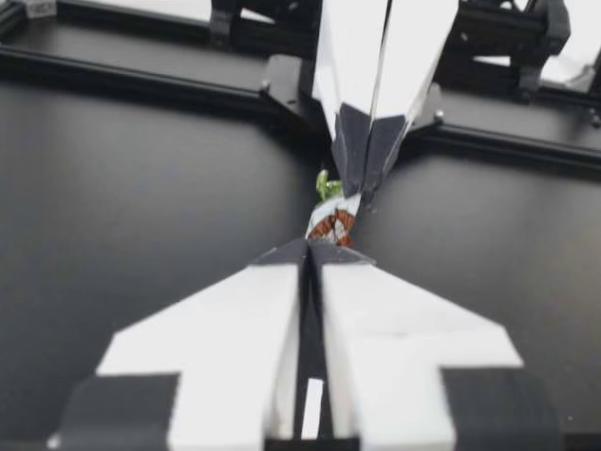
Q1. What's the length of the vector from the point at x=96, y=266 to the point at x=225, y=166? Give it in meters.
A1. ~0.164 m

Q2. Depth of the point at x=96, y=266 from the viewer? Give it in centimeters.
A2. ~44.8 cm

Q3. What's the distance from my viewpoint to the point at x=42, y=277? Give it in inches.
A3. ~17.1 in

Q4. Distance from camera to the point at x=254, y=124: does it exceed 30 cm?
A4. Yes

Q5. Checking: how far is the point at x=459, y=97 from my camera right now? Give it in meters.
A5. ~0.730 m

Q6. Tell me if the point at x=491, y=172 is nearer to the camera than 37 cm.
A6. No

